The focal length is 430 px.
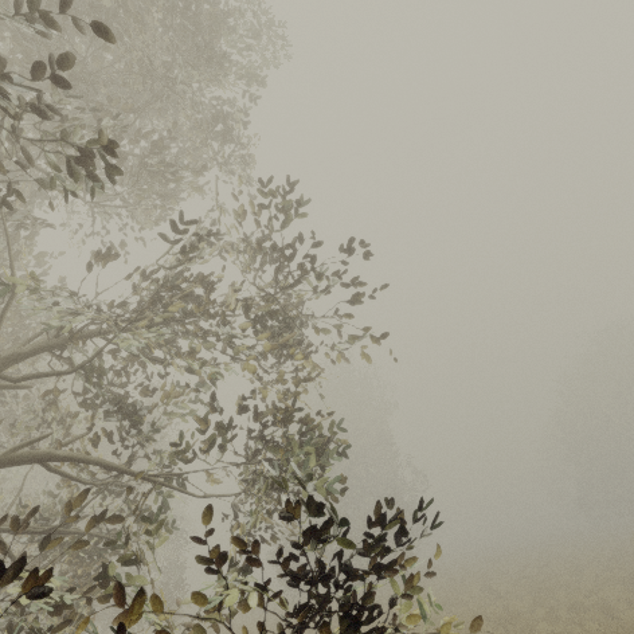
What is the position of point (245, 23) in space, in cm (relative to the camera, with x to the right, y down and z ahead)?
(-130, -528, 767)

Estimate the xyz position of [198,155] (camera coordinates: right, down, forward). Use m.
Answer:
(-2.60, -3.53, 9.32)

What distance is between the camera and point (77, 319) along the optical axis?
5.49 metres

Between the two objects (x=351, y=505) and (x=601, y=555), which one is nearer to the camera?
(x=601, y=555)

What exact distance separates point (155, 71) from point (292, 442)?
6533mm

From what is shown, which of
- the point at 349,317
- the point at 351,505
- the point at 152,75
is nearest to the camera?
the point at 349,317

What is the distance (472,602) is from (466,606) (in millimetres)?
1002

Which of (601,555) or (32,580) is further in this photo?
(601,555)

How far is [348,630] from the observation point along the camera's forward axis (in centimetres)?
337

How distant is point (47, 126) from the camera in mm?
9345

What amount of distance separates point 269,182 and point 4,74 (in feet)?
9.51

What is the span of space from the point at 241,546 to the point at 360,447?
3489 cm

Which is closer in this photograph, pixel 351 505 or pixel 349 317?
pixel 349 317

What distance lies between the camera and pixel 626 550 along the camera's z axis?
25180 millimetres

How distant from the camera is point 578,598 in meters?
15.1

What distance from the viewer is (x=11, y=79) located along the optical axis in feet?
10.7

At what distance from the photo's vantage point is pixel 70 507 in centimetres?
439

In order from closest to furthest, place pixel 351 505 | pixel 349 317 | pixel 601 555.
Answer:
1. pixel 349 317
2. pixel 601 555
3. pixel 351 505
